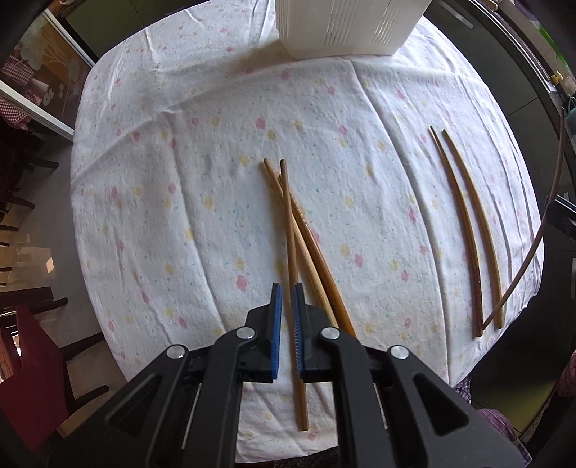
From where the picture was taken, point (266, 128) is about 162 mm away.
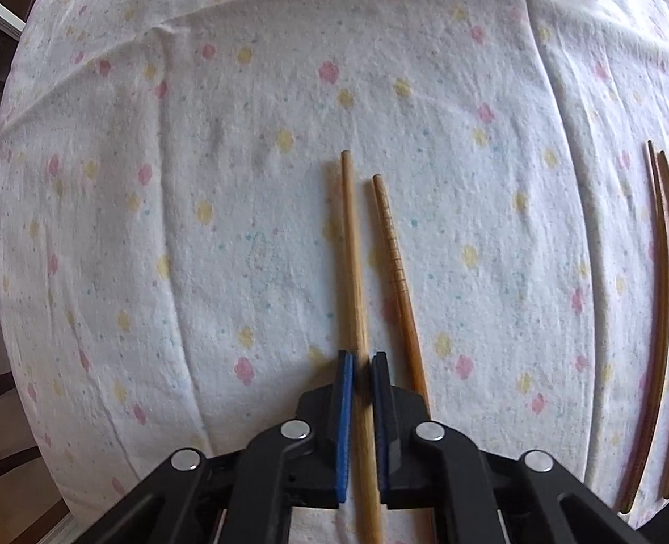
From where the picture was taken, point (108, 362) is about 132 mm away.
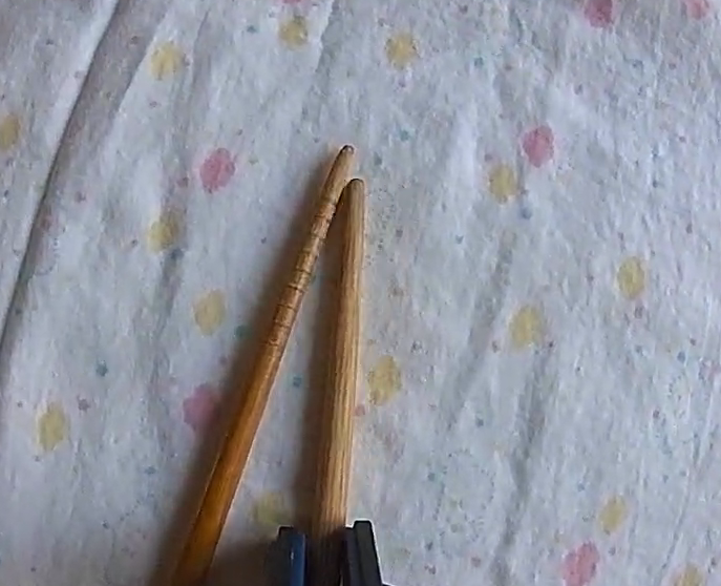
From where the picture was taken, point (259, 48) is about 137 mm away.
